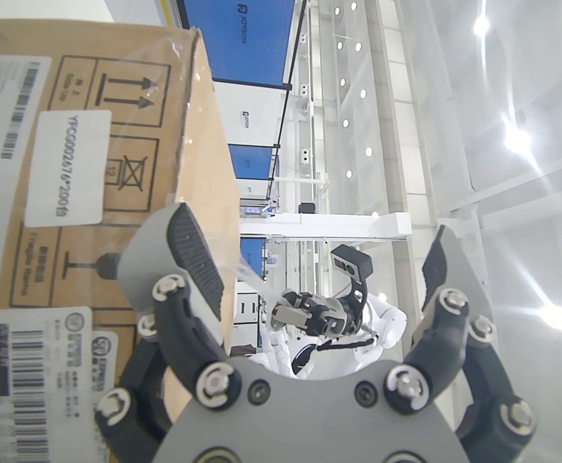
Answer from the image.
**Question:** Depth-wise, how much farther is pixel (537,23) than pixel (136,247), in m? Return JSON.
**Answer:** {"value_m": 2.18}

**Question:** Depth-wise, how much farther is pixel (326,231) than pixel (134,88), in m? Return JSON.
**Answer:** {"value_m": 4.95}

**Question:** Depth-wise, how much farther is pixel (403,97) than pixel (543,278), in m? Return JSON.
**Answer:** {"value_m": 1.98}

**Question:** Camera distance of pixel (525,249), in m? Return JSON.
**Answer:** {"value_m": 2.71}

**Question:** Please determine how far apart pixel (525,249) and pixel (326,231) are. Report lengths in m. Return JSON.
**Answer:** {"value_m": 3.16}

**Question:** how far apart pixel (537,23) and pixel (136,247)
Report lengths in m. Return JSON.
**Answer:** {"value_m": 4.52}

